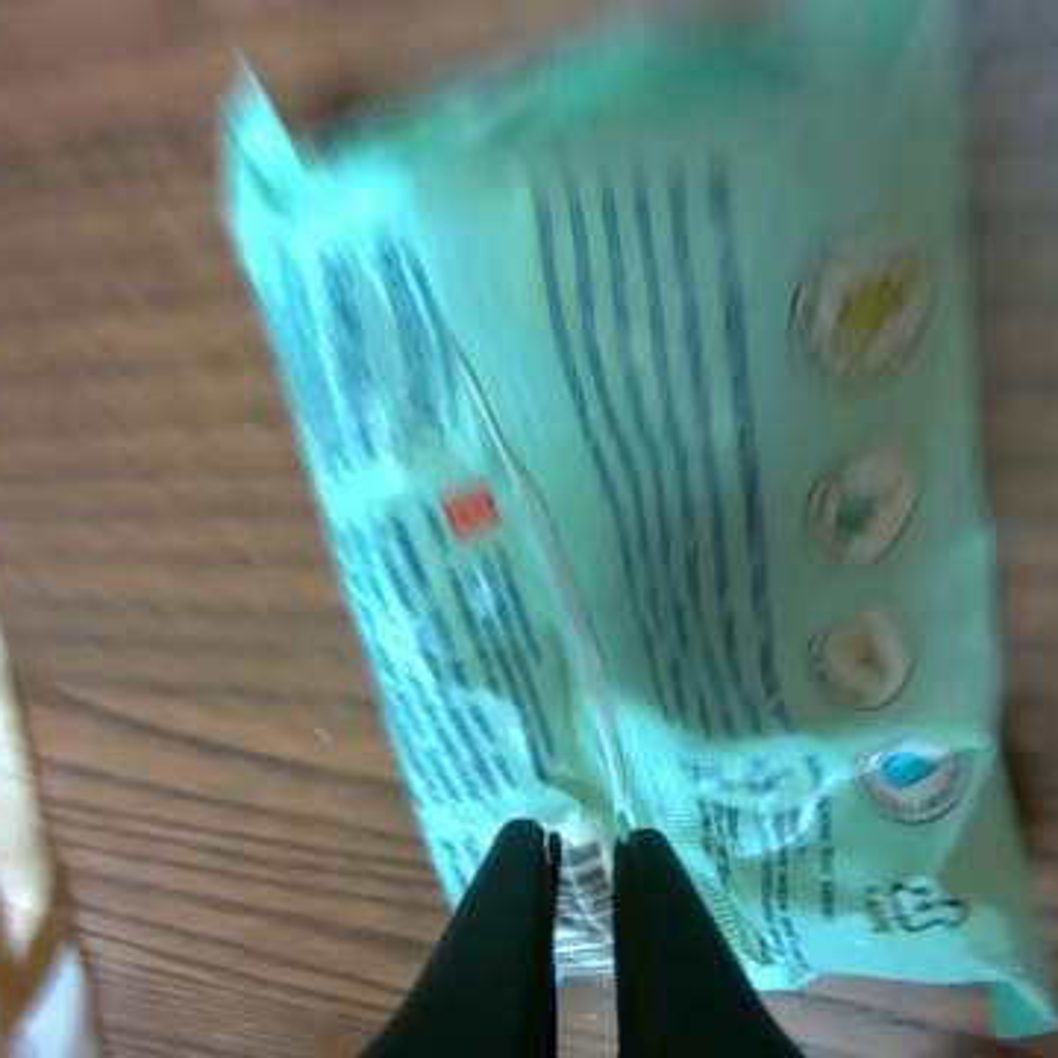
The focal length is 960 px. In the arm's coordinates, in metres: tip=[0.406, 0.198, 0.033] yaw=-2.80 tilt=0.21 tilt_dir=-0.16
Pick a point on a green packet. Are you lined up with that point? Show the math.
Green packet: at (609, 277)
Where the gripper would land: (659, 706)
Error right in the image ≈ -0.007 m
Error up in the image ≈ 0.055 m
Image right, in the arm's axes = (cos(yaw), sin(yaw)) = (cos(-2.80), sin(-2.80)) = (-0.942, -0.335)
Image up, in the arm's axes = (-sin(yaw), cos(yaw)) = (0.335, -0.942)
Move = error right · image right + error up · image up = -0.007 · (-0.942, -0.335) + 0.055 · (0.335, -0.942) = (0.025, -0.049) m
Target = tip + move = (0.406, 0.198) + (0.025, -0.049) = (0.431, 0.149) m
Distance to move = √(0.025² + (-0.049)²) = 0.055 m
Lined up (within 0.02 m)? 0.055 ≥ 0.02, so no
